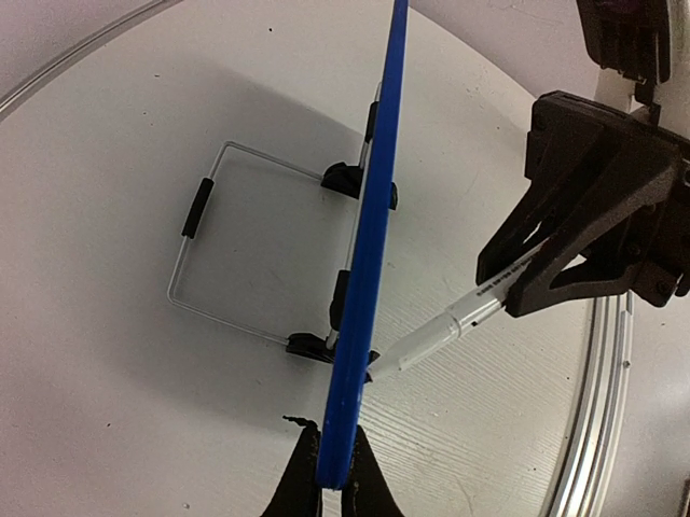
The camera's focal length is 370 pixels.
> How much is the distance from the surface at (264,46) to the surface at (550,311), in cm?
My estimate is 47.2 centimeters.
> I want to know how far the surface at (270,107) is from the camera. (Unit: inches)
Roughly 14.3 inches from the viewpoint.
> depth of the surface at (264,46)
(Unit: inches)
About 15.8 inches from the camera.
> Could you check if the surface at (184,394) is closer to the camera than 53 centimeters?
yes
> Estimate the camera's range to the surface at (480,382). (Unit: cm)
Roughly 31.5 centimeters.
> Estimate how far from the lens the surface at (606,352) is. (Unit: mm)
Around 376 millimeters.
